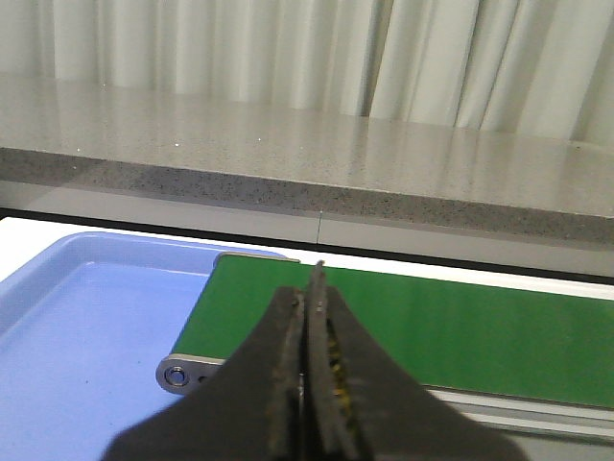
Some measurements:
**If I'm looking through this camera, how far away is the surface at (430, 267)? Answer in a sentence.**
The estimated depth of the surface at (430, 267) from the camera is 24.5 in.

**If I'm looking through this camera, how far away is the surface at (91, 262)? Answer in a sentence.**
The estimated depth of the surface at (91, 262) from the camera is 20.7 in.

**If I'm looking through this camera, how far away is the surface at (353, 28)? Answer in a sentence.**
The estimated depth of the surface at (353, 28) from the camera is 43.2 in.

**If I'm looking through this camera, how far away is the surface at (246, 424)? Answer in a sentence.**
The estimated depth of the surface at (246, 424) from the camera is 2.4 in.

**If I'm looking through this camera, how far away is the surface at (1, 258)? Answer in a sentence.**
The estimated depth of the surface at (1, 258) from the camera is 20.5 in.

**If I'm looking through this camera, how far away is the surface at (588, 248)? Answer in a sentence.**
The estimated depth of the surface at (588, 248) from the camera is 24.3 in.

